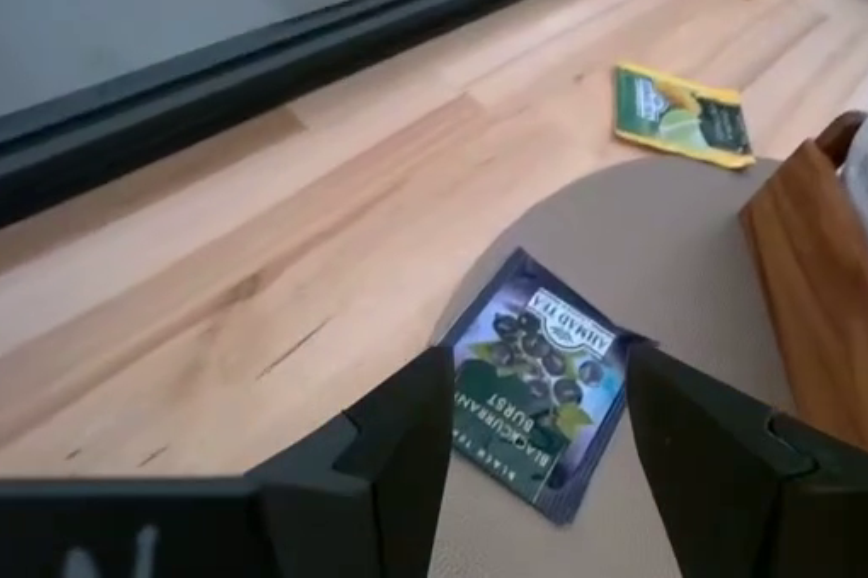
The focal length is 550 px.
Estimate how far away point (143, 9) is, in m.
0.250
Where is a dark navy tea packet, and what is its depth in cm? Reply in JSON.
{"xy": [536, 398], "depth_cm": 18.3}
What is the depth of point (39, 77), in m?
0.211
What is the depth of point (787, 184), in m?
0.238
